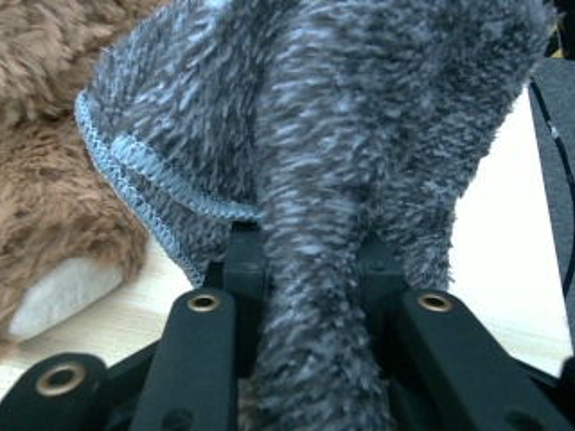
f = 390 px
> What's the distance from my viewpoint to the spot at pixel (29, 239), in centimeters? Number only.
14.7
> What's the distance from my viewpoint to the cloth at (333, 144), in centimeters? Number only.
7.9
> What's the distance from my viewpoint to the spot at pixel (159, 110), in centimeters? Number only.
8.3
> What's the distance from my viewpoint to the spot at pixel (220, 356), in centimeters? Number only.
5.8
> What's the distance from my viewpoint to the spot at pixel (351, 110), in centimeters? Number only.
7.9
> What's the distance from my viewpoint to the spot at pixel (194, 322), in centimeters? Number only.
6.6
